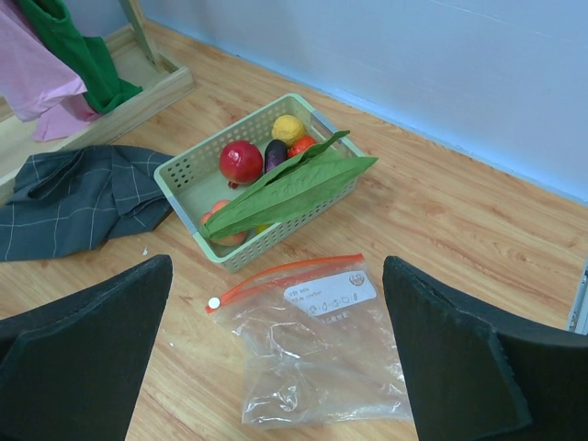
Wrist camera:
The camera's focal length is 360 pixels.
**Question:** Suppose the robot wants the dark cloth @ x=83, y=197 to leave its view as fast as possible. Should it rotate the camera right or left?
**Answer:** right

**Question:** Would the NumPy slice img[:, :img.shape[1] // 2] include the dark cloth @ x=83, y=197?
**Answer:** yes

